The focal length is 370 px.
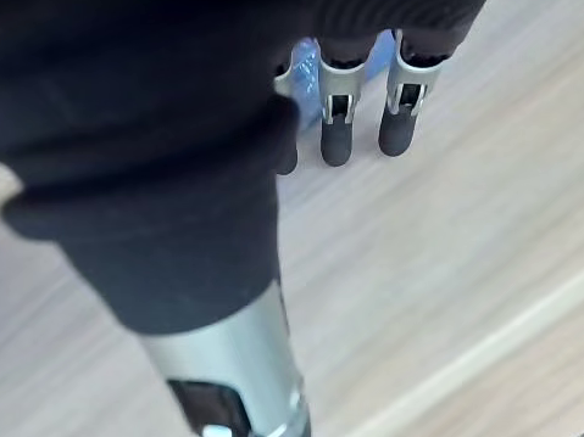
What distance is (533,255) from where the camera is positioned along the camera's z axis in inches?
4.07

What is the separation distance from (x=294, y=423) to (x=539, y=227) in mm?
92

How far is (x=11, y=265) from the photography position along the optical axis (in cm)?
24.8

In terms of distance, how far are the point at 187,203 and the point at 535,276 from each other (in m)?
0.10

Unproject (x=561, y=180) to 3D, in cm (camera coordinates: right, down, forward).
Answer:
(9.0, -1.3, 12.4)

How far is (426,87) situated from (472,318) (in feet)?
0.29

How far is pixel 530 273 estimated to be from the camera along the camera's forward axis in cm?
10.1

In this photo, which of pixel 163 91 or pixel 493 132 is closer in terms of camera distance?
pixel 163 91

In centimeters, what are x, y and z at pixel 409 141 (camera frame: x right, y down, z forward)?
(4.6, -3.0, 14.8)

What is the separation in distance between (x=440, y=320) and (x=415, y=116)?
0.262 feet

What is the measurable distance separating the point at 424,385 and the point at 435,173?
2.97 inches

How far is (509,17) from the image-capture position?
0.19m

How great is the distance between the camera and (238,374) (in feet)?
0.19

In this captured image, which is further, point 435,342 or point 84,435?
point 84,435

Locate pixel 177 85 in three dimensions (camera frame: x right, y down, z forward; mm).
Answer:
(-12, -14, 39)

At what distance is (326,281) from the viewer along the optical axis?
0.13 m

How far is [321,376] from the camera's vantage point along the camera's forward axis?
0.11 m

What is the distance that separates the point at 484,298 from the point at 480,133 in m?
0.07

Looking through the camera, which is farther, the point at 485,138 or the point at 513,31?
the point at 513,31

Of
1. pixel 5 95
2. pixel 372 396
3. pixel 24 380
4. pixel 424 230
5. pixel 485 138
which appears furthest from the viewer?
pixel 24 380

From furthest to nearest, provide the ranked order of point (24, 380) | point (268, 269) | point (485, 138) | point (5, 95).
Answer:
point (24, 380), point (485, 138), point (268, 269), point (5, 95)

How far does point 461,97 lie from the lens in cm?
16.5

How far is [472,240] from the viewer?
0.12 metres
